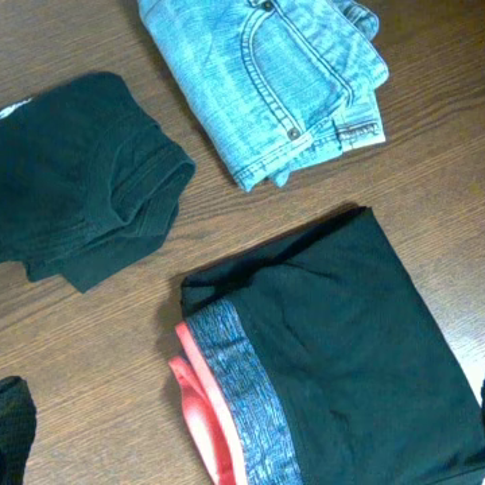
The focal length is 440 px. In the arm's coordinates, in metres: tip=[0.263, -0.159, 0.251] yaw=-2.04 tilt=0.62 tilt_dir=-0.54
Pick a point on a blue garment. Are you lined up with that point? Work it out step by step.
Blue garment: at (278, 66)
Where the gripper would land if lowered straight down: (225, 350)
Error right in the picture ≈ 0.040 m
Error up in the picture ≈ 0.222 m
Picture right, in the arm's axes = (cos(yaw), sin(yaw)) = (cos(-2.04), sin(-2.04)) = (-0.452, -0.892)
Picture up, in the arm's axes = (-sin(yaw), cos(yaw)) = (0.892, -0.452)
Move = error right * picture right + error up * picture up = 0.040 * (-0.452, -0.892) + 0.222 * (0.892, -0.452) = (0.180, -0.136) m
Target = tip + move = (0.263, -0.159) + (0.180, -0.136) = (0.443, -0.295) m
Distance to move = sqrt(0.180^2 + (-0.136)^2) = 0.226 m
Lined up (within 0.02 m)? 0.226 >= 0.02, so no
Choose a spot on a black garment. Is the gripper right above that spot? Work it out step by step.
Black garment: at (74, 173)
Where the gripper would land if lowered straight down: (225, 350)
Error right in the picture ≈ -0.117 m
Error up in the picture ≈ 0.131 m
Picture right, in the arm's axes = (cos(yaw), sin(yaw)) = (cos(-2.04), sin(-2.04)) = (-0.452, -0.892)
Picture up, in the arm's axes = (-sin(yaw), cos(yaw)) = (0.892, -0.452)
Move = error right * picture right + error up * picture up = -0.117 * (-0.452, -0.892) + 0.131 * (0.892, -0.452) = (0.170, 0.045) m
Target = tip + move = (0.263, -0.159) + (0.170, 0.045) = (0.433, -0.114) m
Distance to move = sqrt(0.170^2 + 0.045^2) = 0.176 m
Lined up (within 0.02 m)? 0.176 >= 0.02, so no
